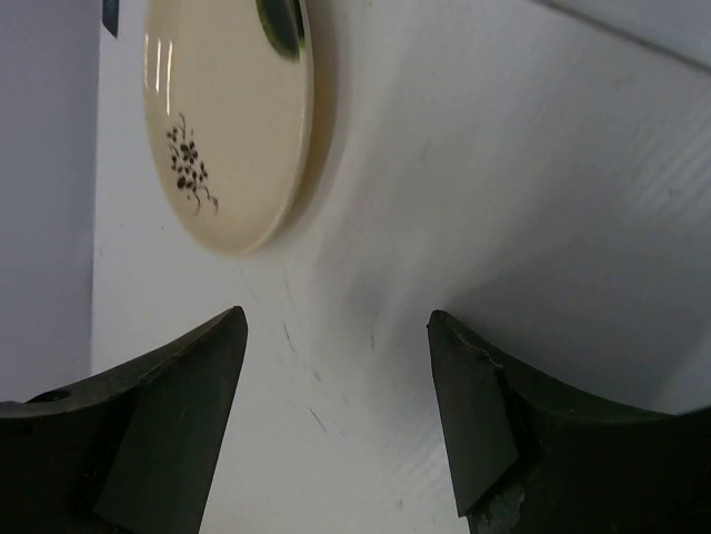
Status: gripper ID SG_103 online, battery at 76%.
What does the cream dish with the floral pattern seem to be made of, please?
Glazed ceramic or similar
Guess how far the cream round sprig-patterned plate located at <228, 124> is from the lens. A rough figure will do.
216mm
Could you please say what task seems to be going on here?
Possibly reaching toward tableware
Please tell me the depth of the point at <340, 109> as seen from the camera. A rough figure will do.
165mm
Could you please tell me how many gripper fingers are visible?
There are two gripper fingers visible.
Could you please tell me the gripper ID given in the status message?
The gripper ID is SG_103.
